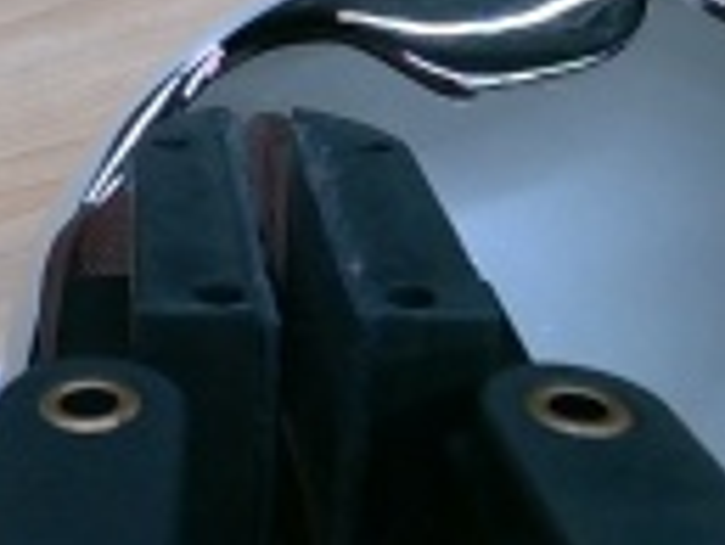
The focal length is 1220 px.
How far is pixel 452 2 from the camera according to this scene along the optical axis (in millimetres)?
155

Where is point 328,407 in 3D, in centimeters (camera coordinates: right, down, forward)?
(-0.3, 0.9, 8.6)

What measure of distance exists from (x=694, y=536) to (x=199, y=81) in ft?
0.330

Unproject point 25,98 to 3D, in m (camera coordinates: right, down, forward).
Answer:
(-0.084, -0.043, 0.292)

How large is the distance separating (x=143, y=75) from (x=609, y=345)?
143 mm

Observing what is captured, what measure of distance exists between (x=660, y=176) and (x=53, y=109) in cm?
15.3

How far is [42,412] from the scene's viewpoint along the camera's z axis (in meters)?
0.070

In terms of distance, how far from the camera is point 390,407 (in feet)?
0.266

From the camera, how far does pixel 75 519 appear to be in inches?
2.45

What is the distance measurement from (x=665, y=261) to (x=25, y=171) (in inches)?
5.79

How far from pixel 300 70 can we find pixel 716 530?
10.0 centimetres

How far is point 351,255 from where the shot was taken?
0.086 meters

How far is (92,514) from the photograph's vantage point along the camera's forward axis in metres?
0.063

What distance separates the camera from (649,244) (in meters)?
0.207

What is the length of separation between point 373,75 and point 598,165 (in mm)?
60

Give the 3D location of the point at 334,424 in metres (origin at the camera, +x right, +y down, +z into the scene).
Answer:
(-0.002, 0.010, 0.085)

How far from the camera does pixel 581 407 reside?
3.04 inches

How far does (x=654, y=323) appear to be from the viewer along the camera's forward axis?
212 millimetres
